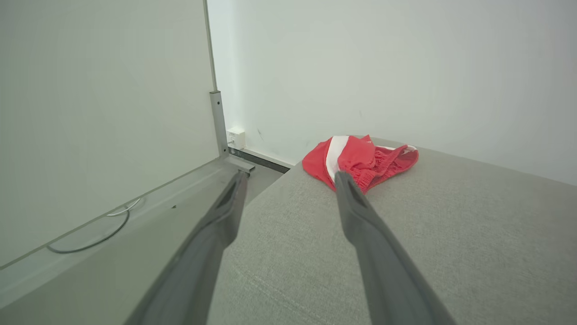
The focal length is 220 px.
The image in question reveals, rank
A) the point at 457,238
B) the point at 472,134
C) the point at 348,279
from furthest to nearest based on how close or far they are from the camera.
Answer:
the point at 472,134, the point at 457,238, the point at 348,279

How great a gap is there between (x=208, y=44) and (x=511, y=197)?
3.214 ft

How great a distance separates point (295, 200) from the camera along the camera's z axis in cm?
36.2

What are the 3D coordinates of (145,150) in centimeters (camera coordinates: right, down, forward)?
(-48.9, -6.9, 73.6)

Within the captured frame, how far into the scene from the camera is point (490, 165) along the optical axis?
1.429 feet

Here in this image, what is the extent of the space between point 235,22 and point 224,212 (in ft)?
3.351

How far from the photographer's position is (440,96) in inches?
23.96

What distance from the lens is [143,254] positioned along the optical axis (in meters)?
0.650

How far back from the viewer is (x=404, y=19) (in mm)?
588

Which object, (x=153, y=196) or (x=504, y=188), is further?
(x=153, y=196)

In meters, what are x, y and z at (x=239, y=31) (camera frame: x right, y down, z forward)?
(-0.199, -0.568, 0.877)

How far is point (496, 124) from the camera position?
1.846ft

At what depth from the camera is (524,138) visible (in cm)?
54.0

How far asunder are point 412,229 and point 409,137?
0.495 m

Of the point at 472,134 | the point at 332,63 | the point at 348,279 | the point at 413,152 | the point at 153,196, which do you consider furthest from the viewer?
the point at 153,196

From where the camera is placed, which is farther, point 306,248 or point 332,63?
point 332,63

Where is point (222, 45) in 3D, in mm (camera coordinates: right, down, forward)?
(-277, -531, 910)

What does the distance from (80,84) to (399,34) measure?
88.3 cm

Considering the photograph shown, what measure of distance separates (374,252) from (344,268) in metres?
0.214

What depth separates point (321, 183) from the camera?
39.7 cm

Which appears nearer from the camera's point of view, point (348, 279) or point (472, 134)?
point (348, 279)

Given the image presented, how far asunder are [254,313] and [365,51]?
738mm

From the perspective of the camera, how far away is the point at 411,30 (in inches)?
23.20
